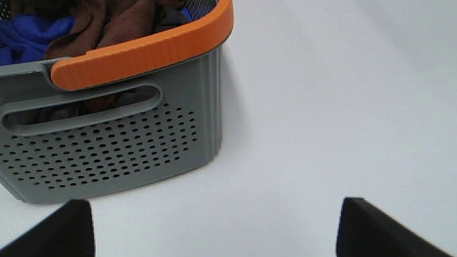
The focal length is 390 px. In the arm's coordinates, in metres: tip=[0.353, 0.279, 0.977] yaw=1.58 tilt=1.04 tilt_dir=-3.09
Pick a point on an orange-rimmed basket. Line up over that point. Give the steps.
Orange-rimmed basket: pixel (141, 49)
Going straight down, the gripper lands: below the image
Error right in the image ≈ -0.054 m
Error up in the image ≈ 0.156 m
Image right, in the arm's axes = (cos(yaw), sin(yaw)) = (cos(1.58), sin(1.58)) = (-0.009, 1.000)
Image up, in the arm's axes = (-sin(yaw), cos(yaw)) = (-1.000, -0.009)
Move = error right × image right + error up × image up = -0.054 × (-0.009, 1.000) + 0.156 × (-1.000, -0.009) = (-0.156, -0.055) m
Goal = tip + move = (0.353, 0.279) + (-0.156, -0.055) = (0.197, 0.224) m
Distance to move = √((-0.156)² + (-0.055)²) = 0.165 m
Lined up already (within 0.02 m)? 0.165 ≥ 0.02, so no
